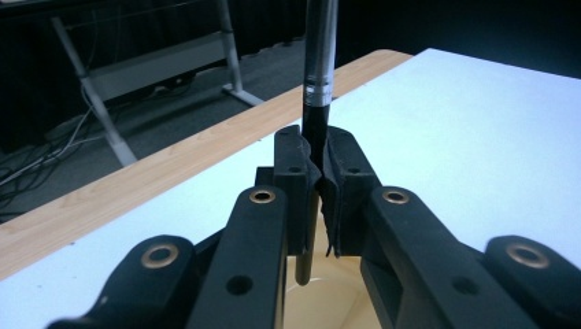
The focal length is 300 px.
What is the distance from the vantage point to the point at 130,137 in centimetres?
156.7

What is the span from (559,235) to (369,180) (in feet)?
0.788

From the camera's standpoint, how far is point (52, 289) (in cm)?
21.4

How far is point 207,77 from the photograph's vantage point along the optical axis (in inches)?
83.43

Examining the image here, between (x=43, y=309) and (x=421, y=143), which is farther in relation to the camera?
(x=421, y=143)

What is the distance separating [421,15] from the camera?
929 millimetres

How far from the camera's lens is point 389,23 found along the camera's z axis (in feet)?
3.446

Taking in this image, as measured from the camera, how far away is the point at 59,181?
53.05 inches

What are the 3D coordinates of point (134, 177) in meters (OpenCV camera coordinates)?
(-0.175, 0.014, 0.334)

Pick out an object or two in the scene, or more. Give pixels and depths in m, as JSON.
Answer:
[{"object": "thin dark pen", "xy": [315, 103], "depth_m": 0.099}]

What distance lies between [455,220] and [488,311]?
0.224 metres

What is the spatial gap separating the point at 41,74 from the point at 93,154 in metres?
0.419

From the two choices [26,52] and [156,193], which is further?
[26,52]

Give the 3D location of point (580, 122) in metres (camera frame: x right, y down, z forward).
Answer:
(0.334, -0.048, 0.341)

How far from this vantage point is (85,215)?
0.294 metres

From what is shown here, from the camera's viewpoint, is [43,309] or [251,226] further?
[43,309]

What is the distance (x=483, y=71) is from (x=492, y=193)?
28.2 cm

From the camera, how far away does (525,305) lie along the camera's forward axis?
0.053m
